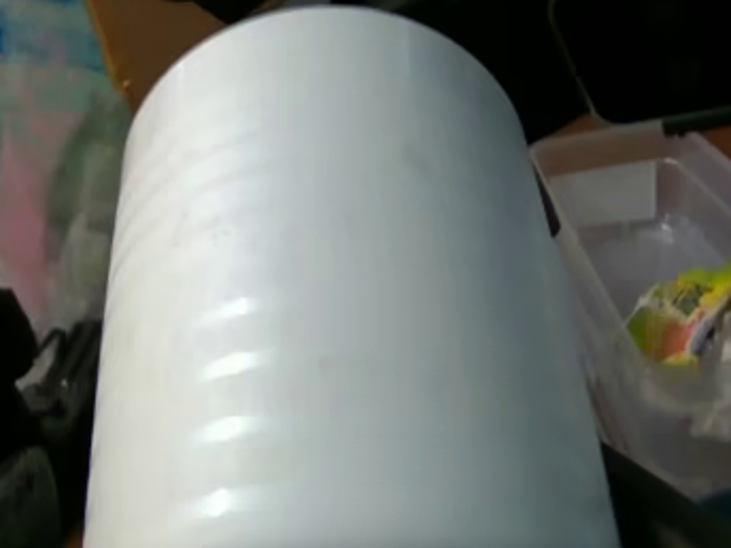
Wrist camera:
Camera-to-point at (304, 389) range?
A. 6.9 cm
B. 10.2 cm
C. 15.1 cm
A

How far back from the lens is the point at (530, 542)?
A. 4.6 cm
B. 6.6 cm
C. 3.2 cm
B

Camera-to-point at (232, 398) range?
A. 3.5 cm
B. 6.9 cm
B

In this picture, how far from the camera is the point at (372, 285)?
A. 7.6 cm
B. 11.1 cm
A

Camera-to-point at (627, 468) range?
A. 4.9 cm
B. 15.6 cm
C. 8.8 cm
C

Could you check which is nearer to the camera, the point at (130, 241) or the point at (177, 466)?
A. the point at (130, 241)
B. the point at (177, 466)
B

